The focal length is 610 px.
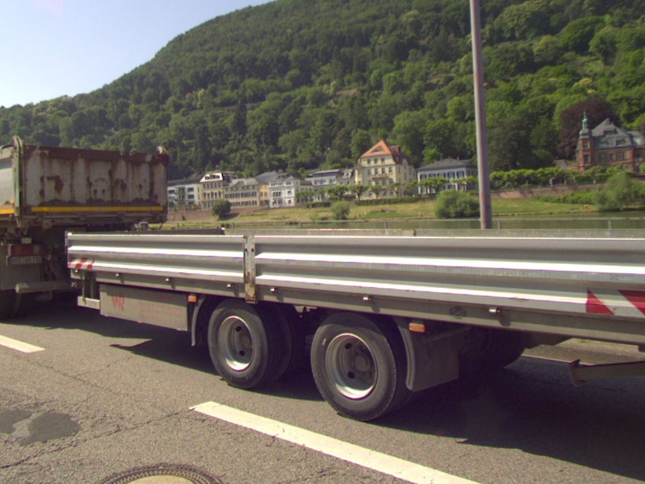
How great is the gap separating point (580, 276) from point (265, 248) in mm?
5457

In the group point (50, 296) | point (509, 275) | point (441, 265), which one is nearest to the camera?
point (509, 275)

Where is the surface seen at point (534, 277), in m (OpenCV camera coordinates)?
(1.20, 0.19, 3.72)

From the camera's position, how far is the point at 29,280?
8.78m

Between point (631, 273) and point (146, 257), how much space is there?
4287 millimetres

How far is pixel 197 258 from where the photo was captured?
5568 mm

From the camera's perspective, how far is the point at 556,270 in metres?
3.62

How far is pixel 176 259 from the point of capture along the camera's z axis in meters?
5.76

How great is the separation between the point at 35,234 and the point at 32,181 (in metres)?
1.08

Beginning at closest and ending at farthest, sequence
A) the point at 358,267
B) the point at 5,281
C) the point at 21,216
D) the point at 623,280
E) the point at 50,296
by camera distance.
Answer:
the point at 623,280 → the point at 358,267 → the point at 21,216 → the point at 5,281 → the point at 50,296

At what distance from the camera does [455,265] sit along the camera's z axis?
3960 millimetres

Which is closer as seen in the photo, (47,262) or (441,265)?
(441,265)

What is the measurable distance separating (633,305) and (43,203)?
23.9 ft

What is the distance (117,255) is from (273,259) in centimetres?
230

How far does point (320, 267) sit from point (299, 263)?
680 mm

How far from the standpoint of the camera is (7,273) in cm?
863

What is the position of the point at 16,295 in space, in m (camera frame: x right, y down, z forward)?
(-4.67, 0.81, 8.92)

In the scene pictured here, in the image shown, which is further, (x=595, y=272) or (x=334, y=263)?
(x=334, y=263)

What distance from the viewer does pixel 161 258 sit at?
5.90 metres

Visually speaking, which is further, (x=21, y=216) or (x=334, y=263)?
(x=21, y=216)

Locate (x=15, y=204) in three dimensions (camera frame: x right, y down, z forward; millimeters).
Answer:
(-4279, -496, 8090)

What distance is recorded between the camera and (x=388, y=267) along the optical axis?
14.0 ft

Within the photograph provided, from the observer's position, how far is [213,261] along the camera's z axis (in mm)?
5411
